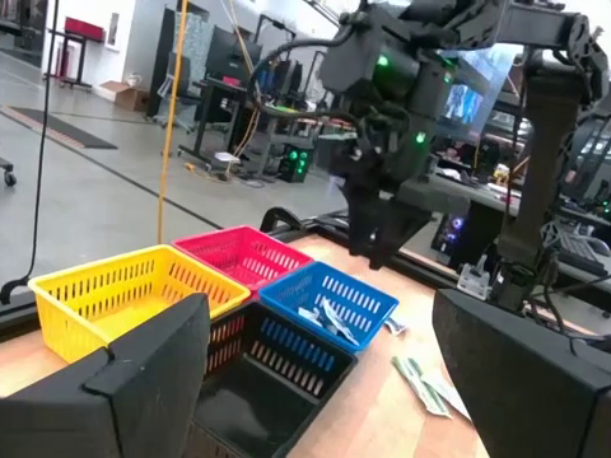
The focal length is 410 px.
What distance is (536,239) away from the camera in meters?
0.65

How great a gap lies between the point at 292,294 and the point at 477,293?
0.41 metres

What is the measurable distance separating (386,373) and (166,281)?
0.25 m

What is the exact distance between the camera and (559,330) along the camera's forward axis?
2.311 feet

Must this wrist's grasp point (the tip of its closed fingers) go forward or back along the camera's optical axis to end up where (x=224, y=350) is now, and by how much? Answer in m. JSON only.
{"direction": "forward", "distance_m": 0.247}

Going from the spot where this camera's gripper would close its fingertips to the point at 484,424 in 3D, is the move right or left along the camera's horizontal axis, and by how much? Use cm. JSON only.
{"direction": "right", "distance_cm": 3.4}

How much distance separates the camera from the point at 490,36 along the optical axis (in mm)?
390

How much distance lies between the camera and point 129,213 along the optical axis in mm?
2457

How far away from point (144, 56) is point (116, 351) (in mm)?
5328

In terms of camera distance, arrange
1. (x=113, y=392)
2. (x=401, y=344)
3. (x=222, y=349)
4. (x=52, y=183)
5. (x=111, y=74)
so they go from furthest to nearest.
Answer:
1. (x=111, y=74)
2. (x=52, y=183)
3. (x=401, y=344)
4. (x=222, y=349)
5. (x=113, y=392)

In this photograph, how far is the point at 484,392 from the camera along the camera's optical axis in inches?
3.39

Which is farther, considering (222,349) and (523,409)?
(222,349)

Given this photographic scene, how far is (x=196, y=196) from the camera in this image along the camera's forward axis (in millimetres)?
3145

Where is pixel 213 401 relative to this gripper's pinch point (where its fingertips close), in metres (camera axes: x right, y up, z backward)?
(-0.078, -0.118, -0.215)

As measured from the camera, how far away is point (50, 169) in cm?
270.7

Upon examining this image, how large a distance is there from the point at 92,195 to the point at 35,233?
31.26 inches

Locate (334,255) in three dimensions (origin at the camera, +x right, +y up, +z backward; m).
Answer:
(0.049, -0.046, -0.733)

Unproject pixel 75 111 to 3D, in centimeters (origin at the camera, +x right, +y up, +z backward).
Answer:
(-243.1, 124.5, -420.8)

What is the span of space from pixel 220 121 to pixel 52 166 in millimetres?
1691

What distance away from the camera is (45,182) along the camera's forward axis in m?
2.47

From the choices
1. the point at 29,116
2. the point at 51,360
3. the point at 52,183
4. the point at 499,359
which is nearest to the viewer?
the point at 499,359

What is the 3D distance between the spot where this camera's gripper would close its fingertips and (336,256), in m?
0.62

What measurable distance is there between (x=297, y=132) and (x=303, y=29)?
103.7 centimetres

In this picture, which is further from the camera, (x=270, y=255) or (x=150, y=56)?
(x=150, y=56)

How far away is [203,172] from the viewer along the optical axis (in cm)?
385.6

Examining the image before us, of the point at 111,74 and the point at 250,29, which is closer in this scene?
the point at 250,29

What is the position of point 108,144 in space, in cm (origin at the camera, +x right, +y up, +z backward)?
(-177.0, 76.0, -360.1)
